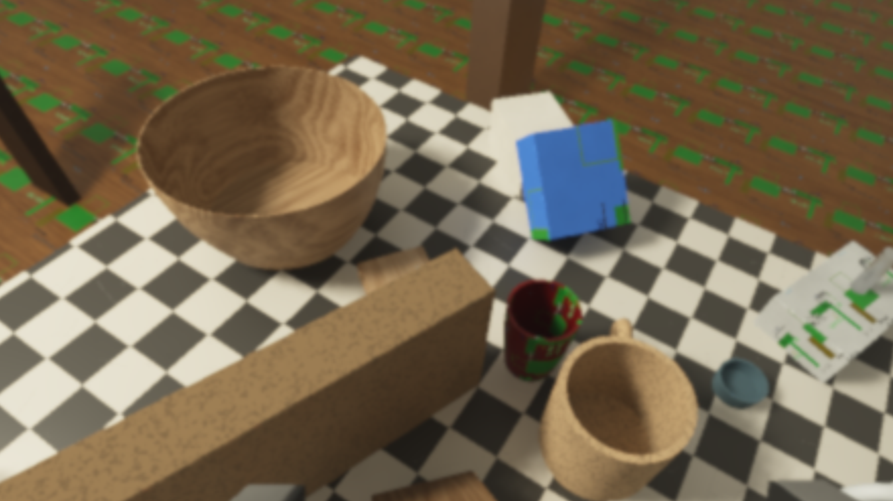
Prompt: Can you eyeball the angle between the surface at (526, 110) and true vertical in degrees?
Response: 90

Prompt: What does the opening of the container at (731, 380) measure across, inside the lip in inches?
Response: 1.2

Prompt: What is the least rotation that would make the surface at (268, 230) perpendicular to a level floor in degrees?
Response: 7

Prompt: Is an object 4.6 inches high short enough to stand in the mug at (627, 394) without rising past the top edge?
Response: no

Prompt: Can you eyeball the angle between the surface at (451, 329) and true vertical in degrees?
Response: 1

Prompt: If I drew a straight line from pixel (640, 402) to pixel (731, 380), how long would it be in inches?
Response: 3.3

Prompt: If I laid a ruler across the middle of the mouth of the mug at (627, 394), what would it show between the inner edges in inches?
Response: 2.8

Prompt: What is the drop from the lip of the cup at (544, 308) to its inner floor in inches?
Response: 2.4

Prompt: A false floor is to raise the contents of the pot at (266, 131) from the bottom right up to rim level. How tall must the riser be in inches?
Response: 3.2

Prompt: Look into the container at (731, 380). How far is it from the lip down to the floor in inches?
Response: 0.4

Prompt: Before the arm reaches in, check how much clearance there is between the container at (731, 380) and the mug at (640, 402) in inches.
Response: 2.3

